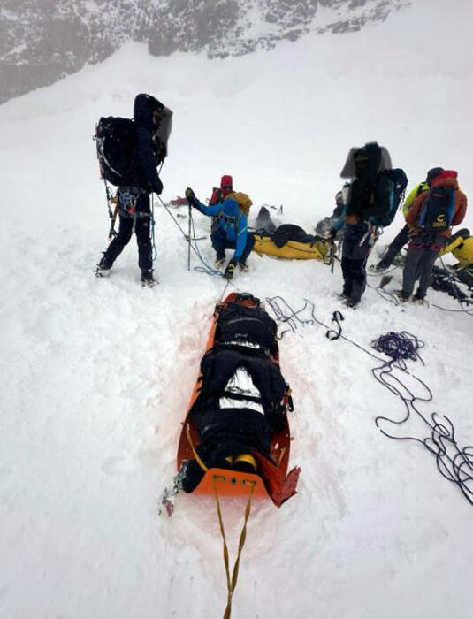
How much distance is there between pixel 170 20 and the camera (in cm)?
3158

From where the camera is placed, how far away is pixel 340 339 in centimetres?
402

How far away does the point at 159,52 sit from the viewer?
31797 mm

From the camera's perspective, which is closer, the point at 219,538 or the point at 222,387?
the point at 219,538

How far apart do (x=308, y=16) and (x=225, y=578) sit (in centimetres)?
4098

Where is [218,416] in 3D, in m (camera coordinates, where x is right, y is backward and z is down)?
(-0.13, -2.32, 0.80)

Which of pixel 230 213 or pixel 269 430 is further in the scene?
pixel 230 213

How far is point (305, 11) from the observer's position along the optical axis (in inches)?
1167

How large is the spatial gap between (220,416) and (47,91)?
42010 millimetres

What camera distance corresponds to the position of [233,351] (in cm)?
283

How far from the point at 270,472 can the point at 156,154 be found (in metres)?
3.75

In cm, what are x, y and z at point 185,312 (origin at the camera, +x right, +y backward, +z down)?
(-69, -417, 4)

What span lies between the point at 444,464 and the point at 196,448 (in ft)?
6.85

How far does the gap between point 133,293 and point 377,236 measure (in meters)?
3.45

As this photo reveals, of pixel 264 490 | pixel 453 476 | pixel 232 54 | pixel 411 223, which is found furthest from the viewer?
pixel 232 54

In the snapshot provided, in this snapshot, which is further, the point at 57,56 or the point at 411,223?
the point at 57,56

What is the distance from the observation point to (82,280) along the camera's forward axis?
14.2 ft

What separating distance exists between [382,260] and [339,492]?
4.72 m

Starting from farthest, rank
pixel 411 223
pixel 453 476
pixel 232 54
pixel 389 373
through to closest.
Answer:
pixel 232 54 > pixel 411 223 > pixel 389 373 > pixel 453 476

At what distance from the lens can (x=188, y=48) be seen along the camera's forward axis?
31188 mm

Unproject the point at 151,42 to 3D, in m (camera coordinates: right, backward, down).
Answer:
(-8.79, -32.28, -27.71)

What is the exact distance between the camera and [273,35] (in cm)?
2953

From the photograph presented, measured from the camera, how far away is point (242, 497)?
7.42 ft
